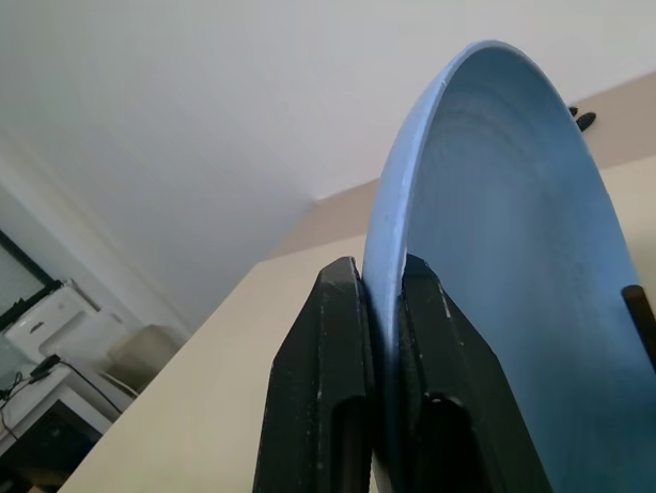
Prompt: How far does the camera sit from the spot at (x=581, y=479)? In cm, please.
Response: roughly 14.9 cm

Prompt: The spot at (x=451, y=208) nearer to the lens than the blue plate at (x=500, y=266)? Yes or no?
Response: yes

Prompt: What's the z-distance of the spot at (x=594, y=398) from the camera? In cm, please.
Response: roughly 17.6 cm

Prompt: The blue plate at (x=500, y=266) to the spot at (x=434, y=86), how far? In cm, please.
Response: roughly 8.8 cm

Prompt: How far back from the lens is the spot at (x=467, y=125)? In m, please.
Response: roughly 0.148 m

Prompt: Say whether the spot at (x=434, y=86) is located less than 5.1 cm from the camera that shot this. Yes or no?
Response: no

